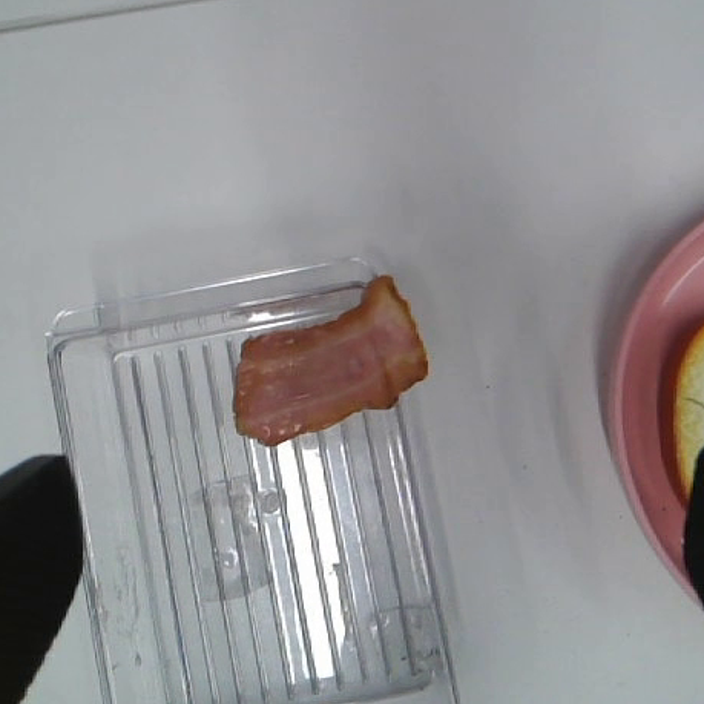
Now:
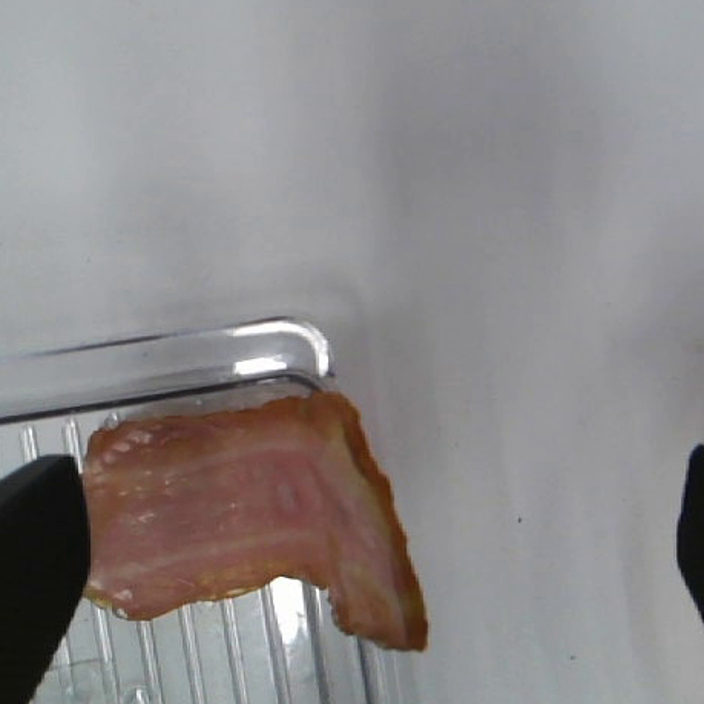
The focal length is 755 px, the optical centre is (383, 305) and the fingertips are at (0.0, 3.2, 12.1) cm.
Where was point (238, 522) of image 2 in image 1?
[328, 384]
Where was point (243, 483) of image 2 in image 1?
[330, 363]
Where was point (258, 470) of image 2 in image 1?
[338, 355]
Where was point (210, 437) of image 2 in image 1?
[310, 340]
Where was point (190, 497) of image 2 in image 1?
[301, 373]
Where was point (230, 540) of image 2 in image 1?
[325, 395]
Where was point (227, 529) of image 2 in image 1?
[322, 389]
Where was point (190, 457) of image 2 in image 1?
[300, 351]
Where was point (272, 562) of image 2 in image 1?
[348, 404]
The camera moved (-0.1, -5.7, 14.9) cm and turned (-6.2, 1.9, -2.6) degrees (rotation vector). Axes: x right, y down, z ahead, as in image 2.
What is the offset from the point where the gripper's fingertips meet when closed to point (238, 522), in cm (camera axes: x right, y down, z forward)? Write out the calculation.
In image 1: (328, 384)
Lens distortion: small
Corrected for the turn = (328, 384) rotated by (6.2, -1.9, 2.6) degrees = (301, 299)
Shift in y = 299 - 522 = -223 px
Pixels from centre = 299 - 305 = -6 px
Depth = (focal length * move down - pixels from centre * move ahead) / shift = (755 * (-5.7) - (-6) * 14.9) / (-223) = (-4303.5 - (-89.4)) / (-223) = -4214.1 / (-223) = 18.9 cm
Right of the camera = (x - centre x) * depth / focal length = (238 - 383) * 18.9 / 755 = -3.6 cm
Down from the camera = (y - centre y) * depth / focal length = (522 - 305) * 18.9 / 755 = 5.4 cm
From the fingertips = (right, down, depth) - fingertips = (-3.6, 5.4, 18.9) - (0.0, 3.2, 12.1) = (-3.6, 2.2, 6.8) cm
Is that point where the fingertips would close? no
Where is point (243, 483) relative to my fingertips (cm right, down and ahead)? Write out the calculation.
In image 1: (330, 363)
Lens distortion: small
Corrected for the turn = (330, 363) rotated by (6.2, -1.9, 2.6) degrees = (304, 278)
Shift in y = 278 - 483 = -205 px
Pixels from centre = 278 - 305 = -27 px
Depth = (focal length * move down - pixels from centre * move ahead) / shift = (755 * (-5.7) - (-27) * 14.9) / (-205) = (-4303.5 - (-402.3)) / (-205) = -3901.2 / (-205) = 19.0 cm
Right of the camera = (x - centre x) * depth / focal length = (243 - 383) * 19.0 / 755 = -3.5 cm
Down from the camera = (y - centre y) * depth / focal length = (483 - 305) * 19.0 / 755 = 4.5 cm
From the fingertips = (right, down, depth) - fingertips = (-3.5, 4.5, 19.0) - (0.0, 3.2, 12.1) = (-3.5, 1.3, 6.9) cm
Is that point where the fingertips would close? no
